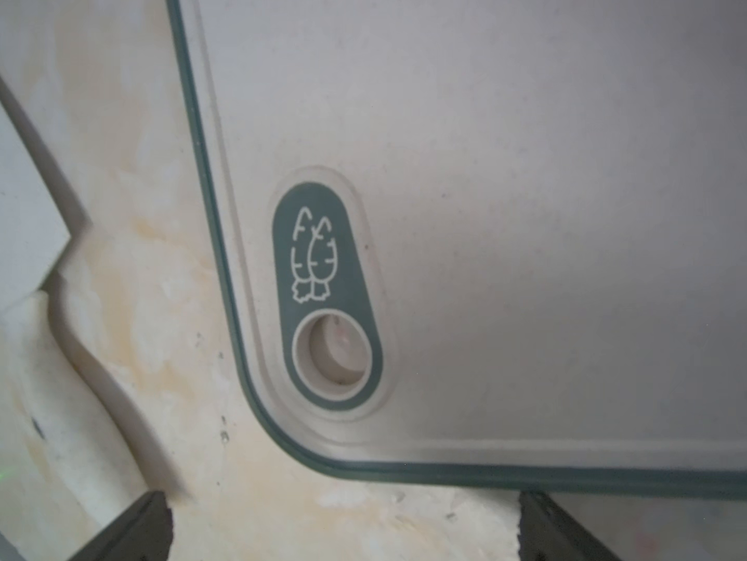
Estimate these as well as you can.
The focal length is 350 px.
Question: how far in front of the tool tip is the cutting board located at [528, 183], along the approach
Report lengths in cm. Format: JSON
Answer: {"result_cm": 2.4}

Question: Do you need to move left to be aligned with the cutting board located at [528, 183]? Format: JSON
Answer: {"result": false}

